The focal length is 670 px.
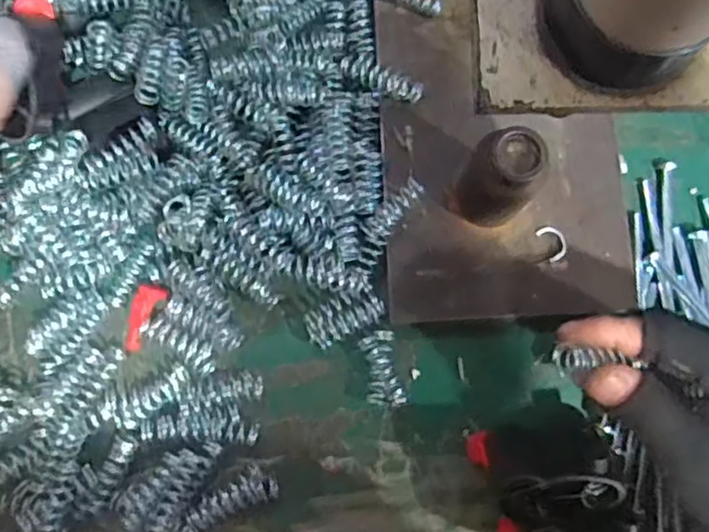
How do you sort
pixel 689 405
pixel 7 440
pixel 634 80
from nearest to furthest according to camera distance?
pixel 634 80, pixel 689 405, pixel 7 440

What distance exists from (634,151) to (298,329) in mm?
236

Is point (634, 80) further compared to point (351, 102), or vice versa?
point (351, 102)

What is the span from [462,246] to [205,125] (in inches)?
6.59

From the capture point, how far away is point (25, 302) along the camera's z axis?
0.396 meters

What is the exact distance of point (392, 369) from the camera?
0.381 meters

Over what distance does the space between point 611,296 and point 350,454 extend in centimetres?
17.6

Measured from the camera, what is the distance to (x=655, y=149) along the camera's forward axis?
414mm

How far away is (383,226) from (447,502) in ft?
0.522

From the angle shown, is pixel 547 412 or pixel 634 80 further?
pixel 547 412

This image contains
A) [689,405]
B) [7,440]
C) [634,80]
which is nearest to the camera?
[634,80]

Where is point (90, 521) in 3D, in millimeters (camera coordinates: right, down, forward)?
(-144, 140, 365)

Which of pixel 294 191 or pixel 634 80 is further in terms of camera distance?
pixel 294 191

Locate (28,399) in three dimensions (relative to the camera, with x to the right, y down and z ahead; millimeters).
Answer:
(-185, 76, 379)

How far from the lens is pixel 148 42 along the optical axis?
390mm

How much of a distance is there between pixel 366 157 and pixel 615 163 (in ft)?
0.487

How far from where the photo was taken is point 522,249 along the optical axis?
0.389 m

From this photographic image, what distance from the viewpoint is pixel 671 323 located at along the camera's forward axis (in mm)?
299

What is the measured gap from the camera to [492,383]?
15.28 inches

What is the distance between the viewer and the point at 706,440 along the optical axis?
296 millimetres

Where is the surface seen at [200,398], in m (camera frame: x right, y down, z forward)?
(-0.087, 0.075, 0.377)

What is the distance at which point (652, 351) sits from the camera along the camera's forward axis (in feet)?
0.977

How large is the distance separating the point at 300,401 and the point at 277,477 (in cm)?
4.4
